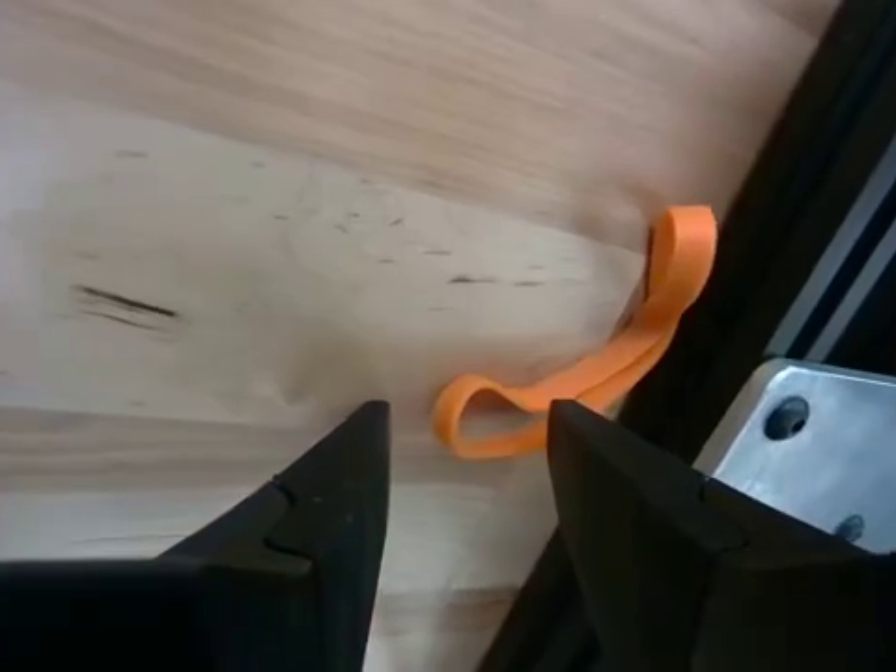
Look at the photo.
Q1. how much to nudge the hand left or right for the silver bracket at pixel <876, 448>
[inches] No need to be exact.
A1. 3 inches to the right.

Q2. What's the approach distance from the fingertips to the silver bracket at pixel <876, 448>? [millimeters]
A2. Approx. 18 millimeters.

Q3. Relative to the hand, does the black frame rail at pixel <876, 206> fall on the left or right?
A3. right

